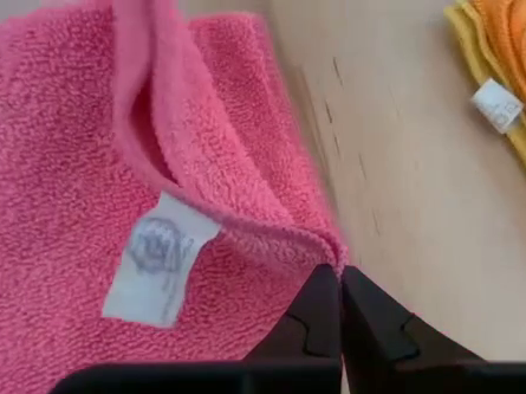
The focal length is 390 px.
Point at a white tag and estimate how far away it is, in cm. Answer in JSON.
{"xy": [173, 231], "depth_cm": 11.8}
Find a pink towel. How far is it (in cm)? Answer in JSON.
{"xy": [106, 105], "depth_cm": 14.4}
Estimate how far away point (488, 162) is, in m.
0.182
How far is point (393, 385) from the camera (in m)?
0.061
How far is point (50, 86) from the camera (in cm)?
14.1
